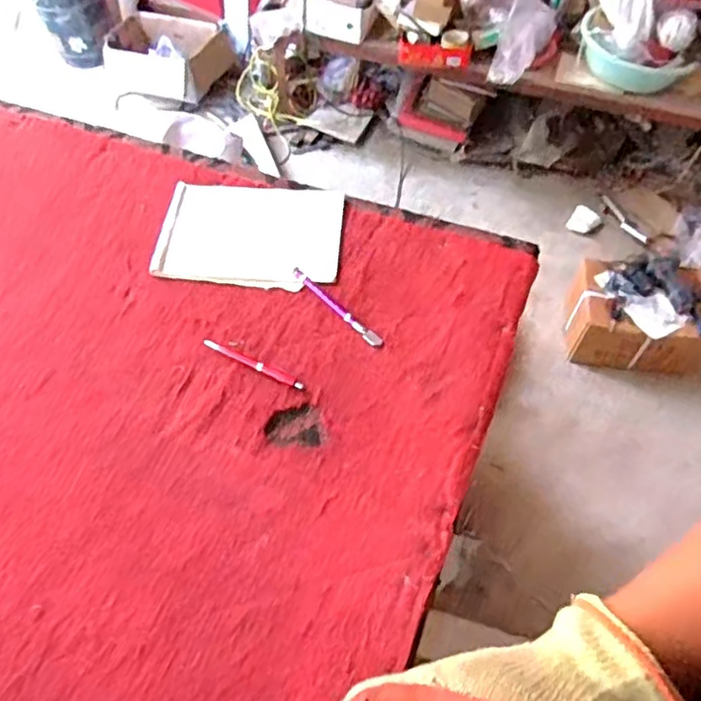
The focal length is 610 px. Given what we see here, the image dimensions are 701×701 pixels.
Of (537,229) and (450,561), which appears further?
(537,229)

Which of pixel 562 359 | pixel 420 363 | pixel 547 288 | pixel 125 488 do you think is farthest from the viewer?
pixel 547 288

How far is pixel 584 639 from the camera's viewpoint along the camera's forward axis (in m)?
0.352

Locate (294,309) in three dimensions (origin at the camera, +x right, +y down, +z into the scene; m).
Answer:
(-0.074, -0.054, 0.817)

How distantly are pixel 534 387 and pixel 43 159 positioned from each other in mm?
1263

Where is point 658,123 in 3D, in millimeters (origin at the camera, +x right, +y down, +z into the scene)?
(957, -705, 1910)

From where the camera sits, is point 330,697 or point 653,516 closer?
point 330,697

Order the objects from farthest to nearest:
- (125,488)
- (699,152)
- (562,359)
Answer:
(699,152)
(562,359)
(125,488)

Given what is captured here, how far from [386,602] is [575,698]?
0.304 m

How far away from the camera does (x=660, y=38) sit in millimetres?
1797

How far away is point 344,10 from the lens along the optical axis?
2.016 m

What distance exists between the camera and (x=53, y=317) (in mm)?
819

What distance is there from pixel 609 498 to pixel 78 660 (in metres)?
1.289

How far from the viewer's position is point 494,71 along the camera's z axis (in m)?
1.905

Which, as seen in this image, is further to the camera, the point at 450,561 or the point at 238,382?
the point at 450,561

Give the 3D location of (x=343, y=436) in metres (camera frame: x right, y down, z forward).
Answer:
(-0.008, 0.100, 0.716)

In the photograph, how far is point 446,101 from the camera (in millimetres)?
2196

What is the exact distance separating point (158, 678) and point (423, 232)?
0.646 metres

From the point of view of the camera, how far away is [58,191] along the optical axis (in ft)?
3.153

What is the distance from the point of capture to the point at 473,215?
2152mm

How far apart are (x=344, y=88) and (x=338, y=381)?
196.2 centimetres

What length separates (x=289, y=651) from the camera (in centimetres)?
58.2

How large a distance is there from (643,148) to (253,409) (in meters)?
2.014
